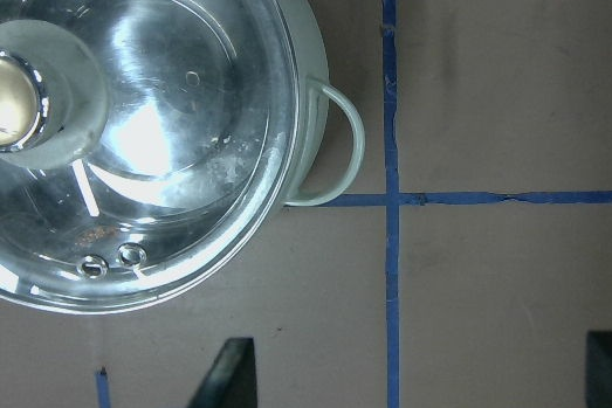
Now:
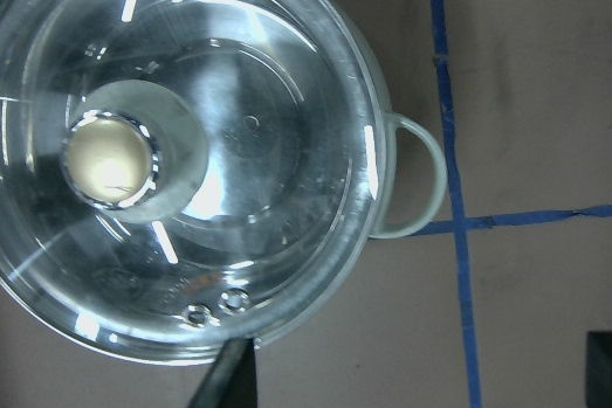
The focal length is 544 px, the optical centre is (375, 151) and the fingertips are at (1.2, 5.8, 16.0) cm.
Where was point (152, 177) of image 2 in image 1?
[40, 122]
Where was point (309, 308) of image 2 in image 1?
[212, 268]
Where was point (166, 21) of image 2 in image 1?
out of view
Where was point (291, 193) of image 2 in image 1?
[218, 151]
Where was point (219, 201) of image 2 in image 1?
[142, 152]
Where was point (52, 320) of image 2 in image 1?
out of view
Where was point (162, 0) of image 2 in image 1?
out of view
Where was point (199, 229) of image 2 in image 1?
[119, 179]
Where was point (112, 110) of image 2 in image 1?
[7, 50]
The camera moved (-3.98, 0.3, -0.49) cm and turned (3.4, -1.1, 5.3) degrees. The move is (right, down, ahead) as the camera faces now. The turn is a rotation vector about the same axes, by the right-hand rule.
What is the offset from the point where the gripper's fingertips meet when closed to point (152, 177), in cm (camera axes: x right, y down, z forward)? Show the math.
Match in image 1: (40, 122)
Lens distortion: small
Without the rotation = (40, 122) rotated by (-3.4, 1.1, -5.3) degrees = (54, 185)
Disparity in x = 54 - 152 = -98 px
Pixels from centre = 54 - 375 = -321 px
Depth = (focal length × move right - pixels from centre × move ahead) / disparity = (544 × (-3.98) - (-321) × (-0.49)) / (-98) = (-2165.12 - 157.29) / (-98) = -2322.41 / (-98) = 23.7 cm
Right of the camera = (x - centre x) × depth / focal length = (152 - 375) × 23.7 / 544 = -9.7 cm
Down from the camera = (y - centre y) × depth / focal length = (177 - 151) × 23.7 / 544 = 1.1 cm
From the fingertips = (right, down, depth) - fingertips = (-9.7, 1.1, 23.7) - (1.2, 5.8, 16.0) = (-10.9, -4.7, 7.7) cm
Between the fingers? no
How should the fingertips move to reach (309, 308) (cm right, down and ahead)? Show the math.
Match in image 1: (212, 268)
Lens distortion: small
Without the rotation = (212, 268) rotated by (-3.4, 1.1, -5.3) degrees = (234, 316)
Disparity in x = 234 - 309 = -75 px
Pixels from centre = 234 - 375 = -141 px
Depth = (focal length × move right - pixels from centre × move ahead) / disparity = (544 × (-3.98) - (-141) × (-0.49)) / (-75) = (-2165.12 - 69.09) / (-75) = -2234.21 / (-75) = 29.8 cm
Right of the camera = (x - centre x) × depth / focal length = (309 - 375) × 29.8 / 544 = -3.6 cm
Down from the camera = (y - centre y) × depth / focal length = (308 - 151) × 29.8 / 544 = 8.6 cm
From the fingertips = (right, down, depth) - fingertips = (-3.6, 8.6, 29.8) - (1.2, 5.8, 16.0) = (-4.8, 2.8, 13.8) cm
Between the fingers? no
